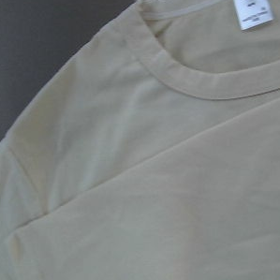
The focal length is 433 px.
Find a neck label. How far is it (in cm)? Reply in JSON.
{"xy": [253, 7], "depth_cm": 28.6}
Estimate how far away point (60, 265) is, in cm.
30.7
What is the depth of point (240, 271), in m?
0.26
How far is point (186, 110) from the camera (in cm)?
29.2
